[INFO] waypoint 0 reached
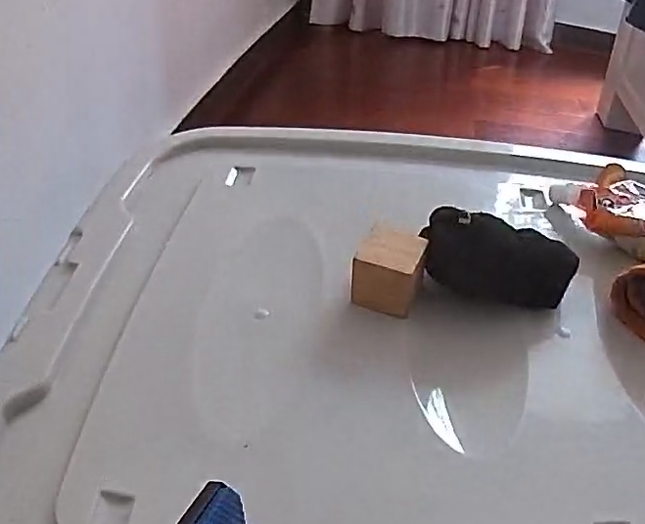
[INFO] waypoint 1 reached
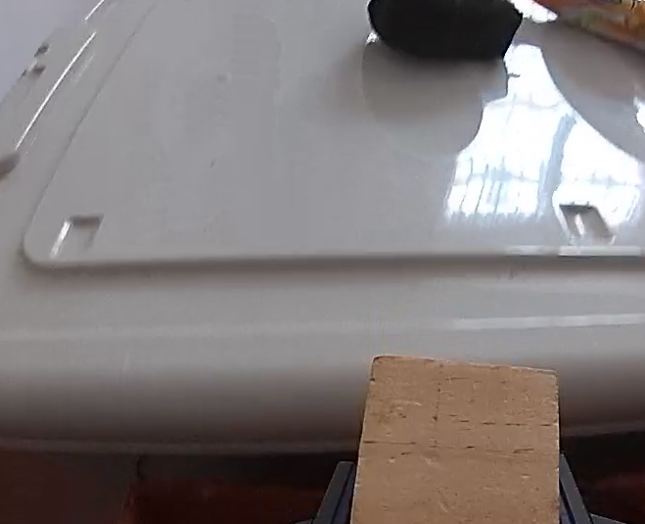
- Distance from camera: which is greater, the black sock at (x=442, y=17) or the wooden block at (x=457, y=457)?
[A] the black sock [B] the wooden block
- [A] the black sock
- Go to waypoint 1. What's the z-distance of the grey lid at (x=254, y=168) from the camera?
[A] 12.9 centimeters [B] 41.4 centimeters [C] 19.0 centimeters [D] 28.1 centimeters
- [D] 28.1 centimeters
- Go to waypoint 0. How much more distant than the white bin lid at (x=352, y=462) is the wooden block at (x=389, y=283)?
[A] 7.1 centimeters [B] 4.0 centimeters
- [A] 7.1 centimeters
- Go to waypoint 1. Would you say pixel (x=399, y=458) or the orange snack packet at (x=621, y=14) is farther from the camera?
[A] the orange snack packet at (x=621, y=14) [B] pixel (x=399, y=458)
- [A] the orange snack packet at (x=621, y=14)
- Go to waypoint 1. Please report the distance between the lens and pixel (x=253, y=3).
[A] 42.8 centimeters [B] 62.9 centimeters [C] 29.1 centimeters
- [A] 42.8 centimeters
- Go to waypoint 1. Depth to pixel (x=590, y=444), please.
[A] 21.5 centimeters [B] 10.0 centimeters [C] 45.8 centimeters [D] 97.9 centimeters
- [A] 21.5 centimeters
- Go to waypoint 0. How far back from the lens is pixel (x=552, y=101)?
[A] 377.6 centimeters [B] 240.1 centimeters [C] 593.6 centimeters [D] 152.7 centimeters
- [D] 152.7 centimeters
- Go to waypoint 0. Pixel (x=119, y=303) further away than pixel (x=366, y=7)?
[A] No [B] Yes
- [A] No
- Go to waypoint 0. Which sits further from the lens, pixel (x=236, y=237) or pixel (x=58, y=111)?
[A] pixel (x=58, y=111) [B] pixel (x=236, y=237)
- [A] pixel (x=58, y=111)
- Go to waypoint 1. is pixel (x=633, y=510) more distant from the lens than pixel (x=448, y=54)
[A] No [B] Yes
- [A] No
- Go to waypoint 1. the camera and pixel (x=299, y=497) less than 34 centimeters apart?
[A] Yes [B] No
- [A] Yes
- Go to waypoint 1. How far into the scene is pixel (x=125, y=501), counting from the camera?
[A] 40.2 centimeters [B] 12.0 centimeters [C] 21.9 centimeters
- [C] 21.9 centimeters
